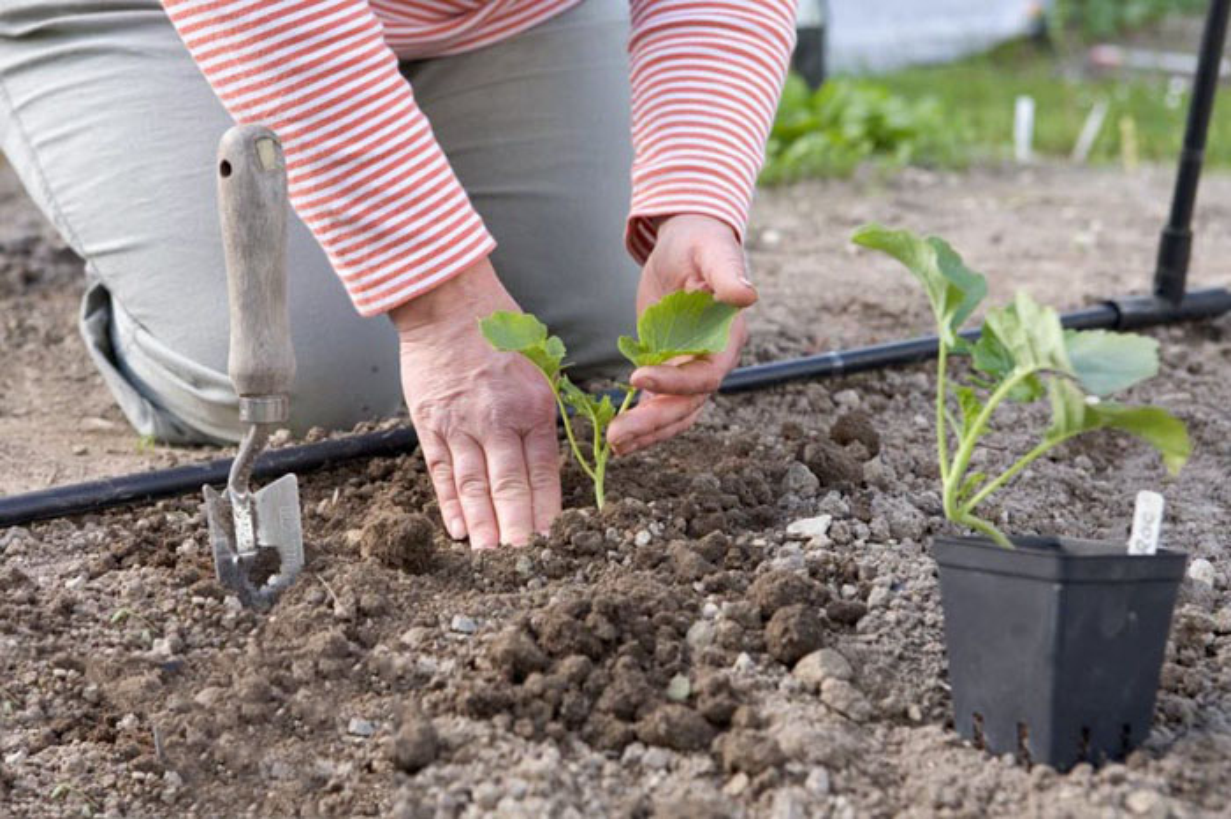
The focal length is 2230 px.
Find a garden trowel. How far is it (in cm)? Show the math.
Location: (257, 368)
Edges: (250, 125), (257, 607)
Size in the image = √((257 - 250)² + (607 - 125)²) = 482 px
Actual size ≈ 24.2 cm
Depth = focal length × actual size / size in the image = 2230 × 24.2 / 482 = 112.0 cm
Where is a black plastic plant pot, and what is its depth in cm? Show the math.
Location: (1056, 644)
Edges: (932, 552), (1152, 700)
Size in the image = √((1152 - 932)² + (700 - 552)²) = 265 px
Actual size ≈ 11.7 cm
Depth = focal length × actual size / size in the image = 2230 × 11.7 / 265 = 98.5 cm
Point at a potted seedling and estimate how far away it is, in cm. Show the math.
Location: (1040, 594)
Edges: (939, 241), (1082, 758)
Size in the image = √((1082 - 939)² + (758 - 241)²) = 536 px
Actual size ≈ 23.7 cm
Depth = focal length × actual size / size in the image = 2230 × 23.7 / 536 = 98.6 cm
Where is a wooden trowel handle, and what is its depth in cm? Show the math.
Location: (257, 266)
Edges: (247, 125), (264, 420)
Size in the image = √((264 - 247)² + (420 - 125)²) = 295 px
Actual size ≈ 14.7 cm
Depth = focal length × actual size / size in the image = 2230 × 14.7 / 295 = 111.1 cm
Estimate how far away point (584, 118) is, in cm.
164.6
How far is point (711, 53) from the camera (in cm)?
137.2
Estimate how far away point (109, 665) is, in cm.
111.5
